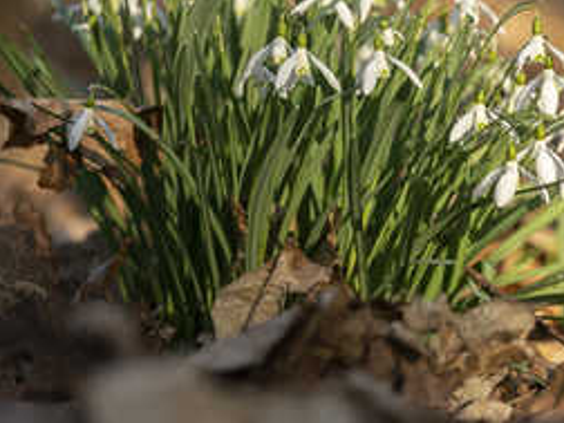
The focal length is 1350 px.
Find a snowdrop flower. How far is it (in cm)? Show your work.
Location: (544, 162)
Edges: (538, 126), (549, 200)
Apparent size = √((549 − 538)² + (200 − 126)²) = 75 px
Physical size ≈ 2.6 cm
Distance = focal length × physical size / apparent size = 1350 × 2.6 / 75 = 46.8 cm
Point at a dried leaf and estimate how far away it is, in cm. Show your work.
Location: (54, 119)
Edges: (10, 130), (153, 144)
Apparent size = √((153 − 10)² + (144 − 130)²) = 144 px
Physical size ≈ 5.1 cm
Distance = focal length × physical size / apparent size = 1350 × 5.1 / 144 = 47.8 cm
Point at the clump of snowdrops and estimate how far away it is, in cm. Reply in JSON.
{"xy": [316, 121], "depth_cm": 48.1}
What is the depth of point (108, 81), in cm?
53.1
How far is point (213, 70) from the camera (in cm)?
50.2
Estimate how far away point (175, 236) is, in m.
0.496
